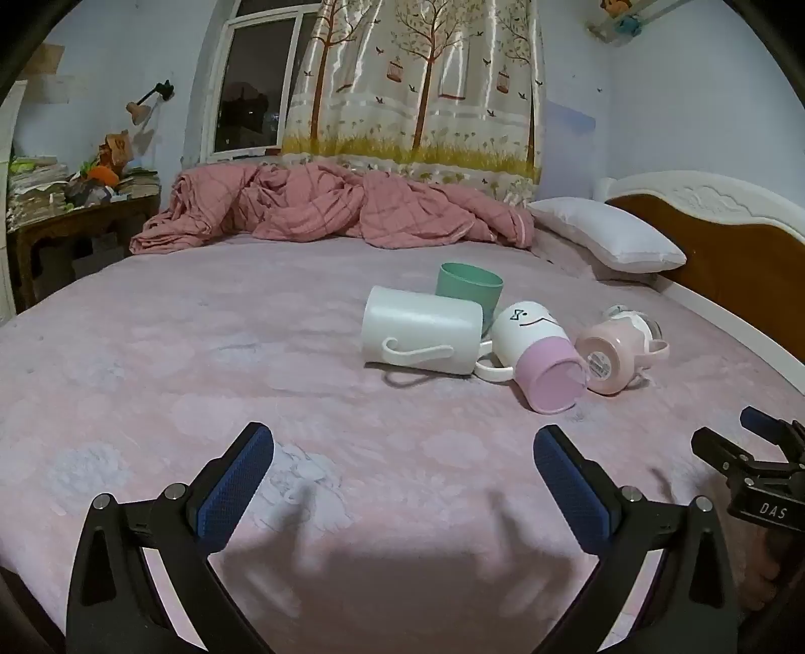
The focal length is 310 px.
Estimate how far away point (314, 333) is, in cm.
37.2
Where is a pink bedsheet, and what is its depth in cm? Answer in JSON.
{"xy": [202, 362], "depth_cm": 27.3}
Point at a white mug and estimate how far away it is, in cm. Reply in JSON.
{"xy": [420, 330], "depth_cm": 28.3}
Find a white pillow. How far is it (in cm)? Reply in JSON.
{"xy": [609, 232], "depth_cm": 78.1}
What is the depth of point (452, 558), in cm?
12.8
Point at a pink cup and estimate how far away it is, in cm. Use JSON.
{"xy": [612, 355], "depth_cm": 27.8}
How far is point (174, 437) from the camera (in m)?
0.177
